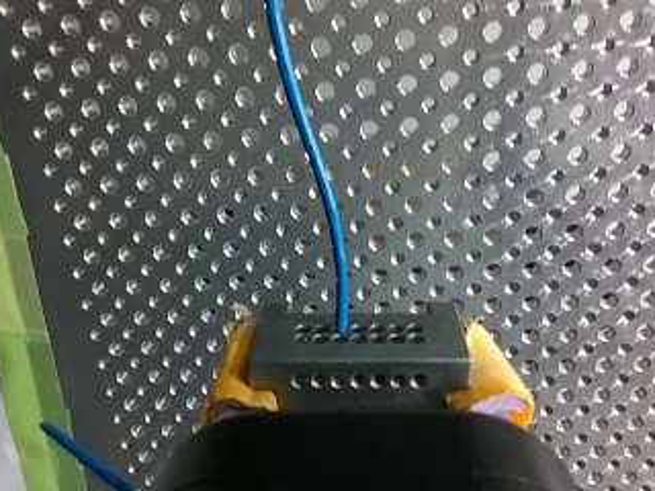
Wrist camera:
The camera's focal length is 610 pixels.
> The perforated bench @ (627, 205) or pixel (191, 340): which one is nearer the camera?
perforated bench @ (627, 205)
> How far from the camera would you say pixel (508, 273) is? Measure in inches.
12.8
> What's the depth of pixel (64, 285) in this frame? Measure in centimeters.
35.9
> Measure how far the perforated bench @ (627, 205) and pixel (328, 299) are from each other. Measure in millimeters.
162
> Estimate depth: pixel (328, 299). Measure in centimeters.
34.4
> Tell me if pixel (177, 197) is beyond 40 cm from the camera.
Nope
